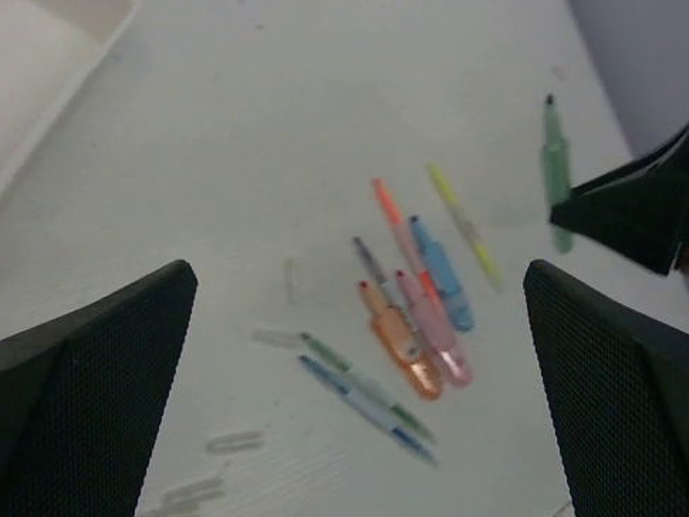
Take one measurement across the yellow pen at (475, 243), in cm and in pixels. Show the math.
True size: about 14.2 cm
Endpoints: (429, 164), (501, 288)
Size in the image = sqrt((501 - 429)^2 + (288 - 164)^2) = 143 px
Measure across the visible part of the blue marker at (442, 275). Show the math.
True size: about 11.4 cm
Endpoints: (415, 215), (468, 330)
Size in the image = sqrt((468 - 415)^2 + (330 - 215)^2) = 127 px
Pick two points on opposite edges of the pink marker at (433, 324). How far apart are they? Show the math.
True size: about 10.8 cm
Endpoints: (407, 274), (465, 385)
Size in the image = sqrt((465 - 407)^2 + (385 - 274)^2) = 125 px
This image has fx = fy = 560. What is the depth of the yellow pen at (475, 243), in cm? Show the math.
Distance = focal length * true size / size in the image = 560 * 14.2 / 143 = 55.6 cm
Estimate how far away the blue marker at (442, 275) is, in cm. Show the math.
Distance = focal length * true size / size in the image = 560 * 11.4 / 127 = 50.3 cm
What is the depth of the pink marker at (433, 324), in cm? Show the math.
Distance = focal length * true size / size in the image = 560 * 10.8 / 125 = 48.4 cm
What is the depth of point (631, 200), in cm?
32.5
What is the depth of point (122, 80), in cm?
40.1
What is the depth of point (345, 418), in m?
0.412
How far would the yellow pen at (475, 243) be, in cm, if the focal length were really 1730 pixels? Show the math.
Distance = focal length * true size / size in the image = 1730 * 14.2 / 143 = 171.8 cm
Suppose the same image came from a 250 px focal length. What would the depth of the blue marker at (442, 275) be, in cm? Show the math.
Distance = focal length * true size / size in the image = 250 * 11.4 / 127 = 22.4 cm
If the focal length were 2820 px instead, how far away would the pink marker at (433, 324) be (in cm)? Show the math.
Distance = focal length * true size / size in the image = 2820 * 10.8 / 125 = 243.6 cm
